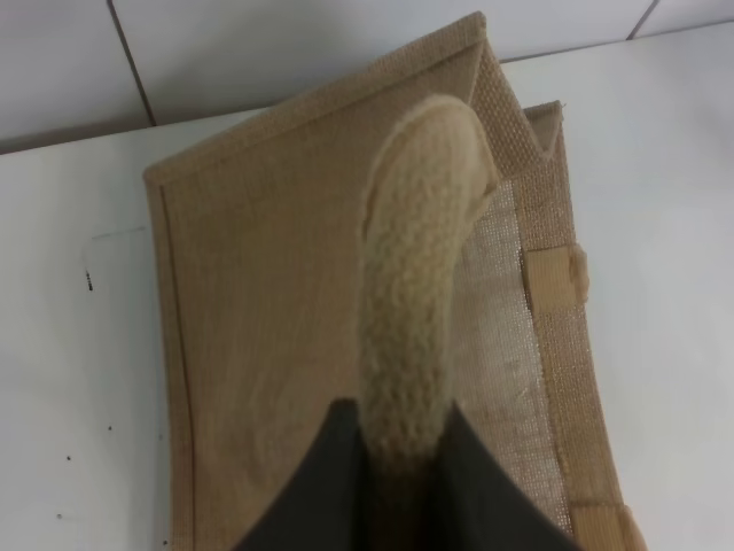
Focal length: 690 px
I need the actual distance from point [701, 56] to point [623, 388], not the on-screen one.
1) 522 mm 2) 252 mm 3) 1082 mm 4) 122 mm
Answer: 2)
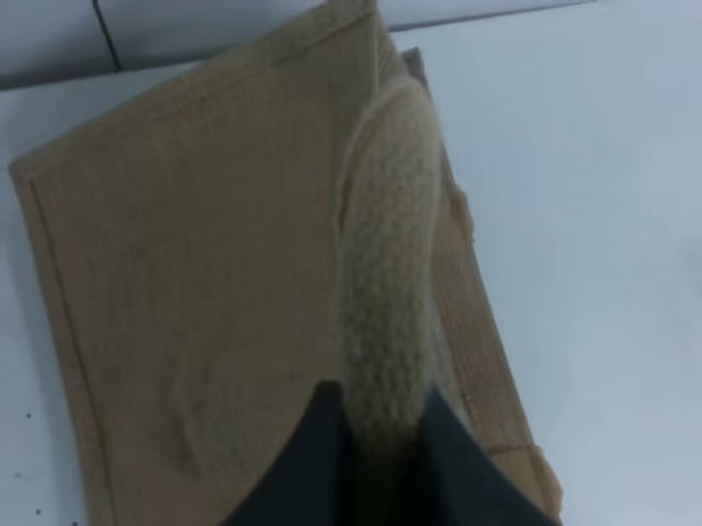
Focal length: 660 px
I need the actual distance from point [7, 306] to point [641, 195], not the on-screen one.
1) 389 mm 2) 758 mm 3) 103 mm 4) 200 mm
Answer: 1)
